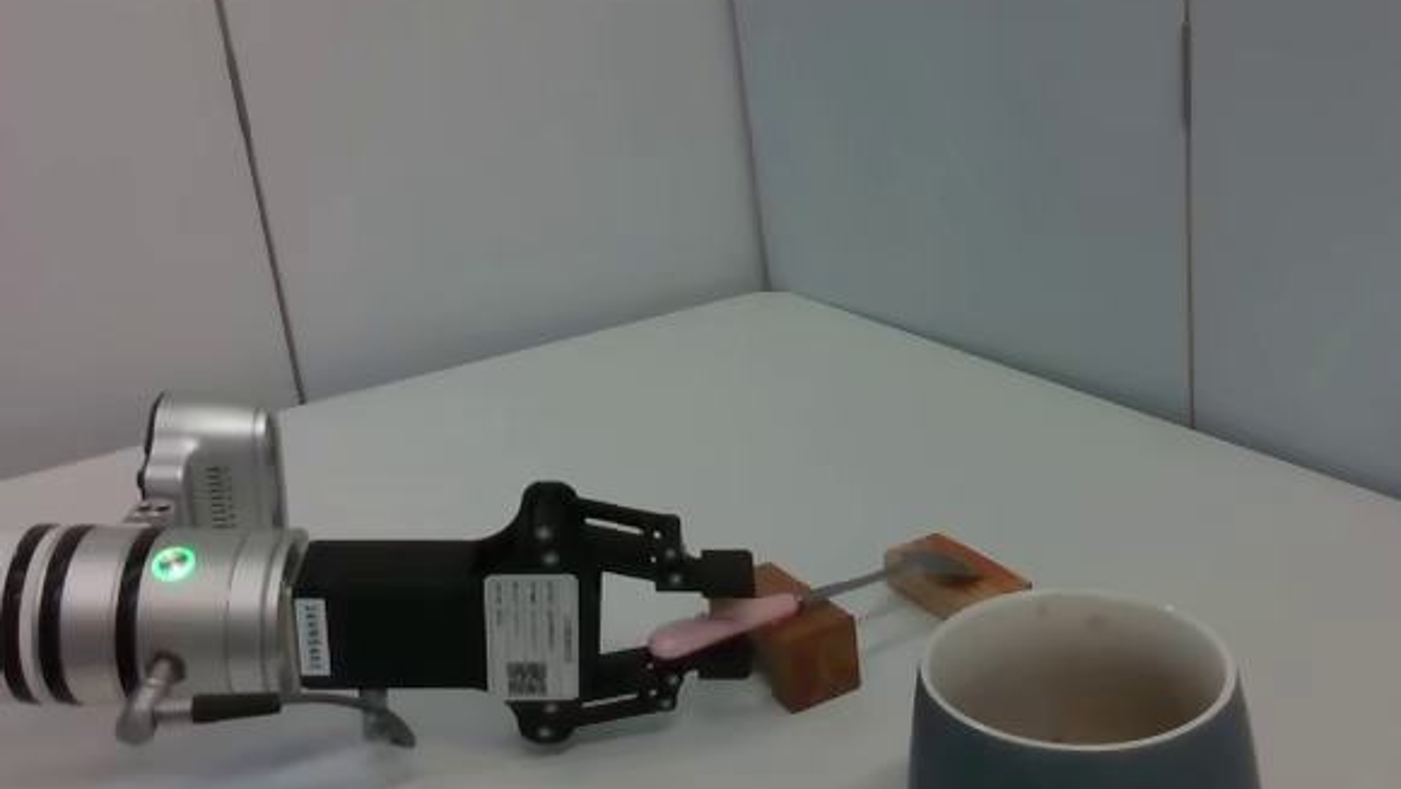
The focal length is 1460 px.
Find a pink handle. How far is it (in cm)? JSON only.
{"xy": [683, 638], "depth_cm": 50.9}
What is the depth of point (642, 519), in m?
0.499
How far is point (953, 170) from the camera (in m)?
0.855
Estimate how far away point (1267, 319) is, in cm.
68.1
